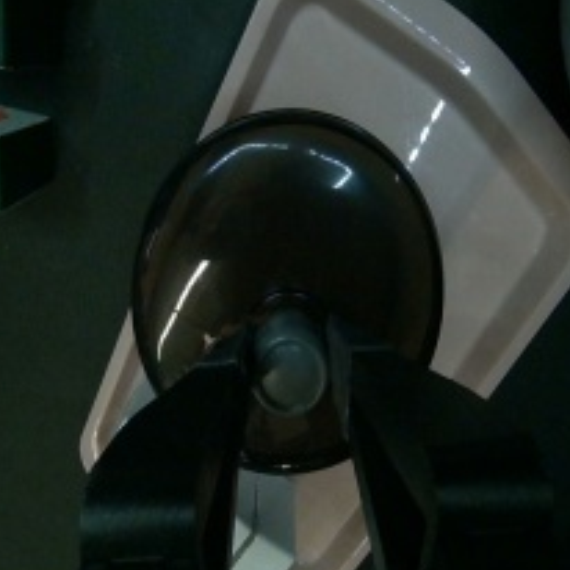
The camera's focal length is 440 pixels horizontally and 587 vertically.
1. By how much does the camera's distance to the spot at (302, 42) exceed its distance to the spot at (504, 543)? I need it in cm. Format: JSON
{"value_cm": 9}
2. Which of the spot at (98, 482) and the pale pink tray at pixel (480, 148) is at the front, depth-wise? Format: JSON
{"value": "spot at (98, 482)"}
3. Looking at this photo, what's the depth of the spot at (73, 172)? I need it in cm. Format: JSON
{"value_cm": 18}
